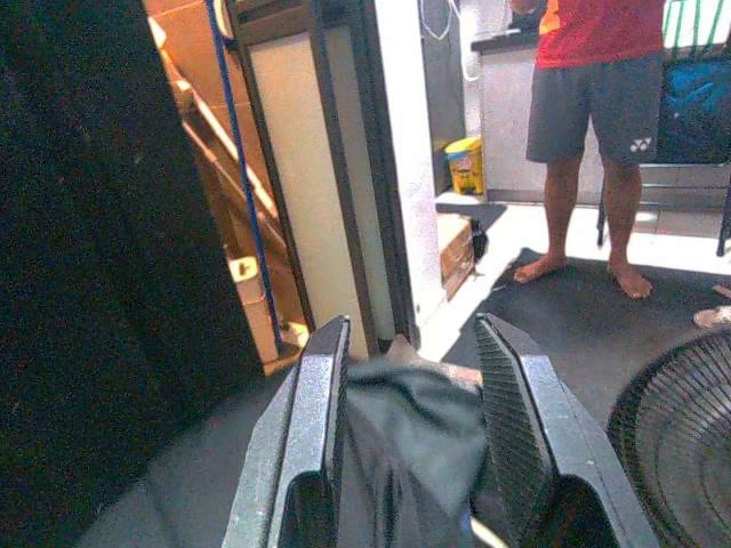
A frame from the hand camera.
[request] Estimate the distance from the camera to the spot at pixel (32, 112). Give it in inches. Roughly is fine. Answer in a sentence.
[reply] The camera is separated from the spot at pixel (32, 112) by 13 inches.
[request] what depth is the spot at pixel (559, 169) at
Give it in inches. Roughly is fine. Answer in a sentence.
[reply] The depth at the spot at pixel (559, 169) is 51 inches.
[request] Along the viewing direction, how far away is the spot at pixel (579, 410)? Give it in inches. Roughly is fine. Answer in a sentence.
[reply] Seen from the camera, the spot at pixel (579, 410) lies at a depth of 3 inches.
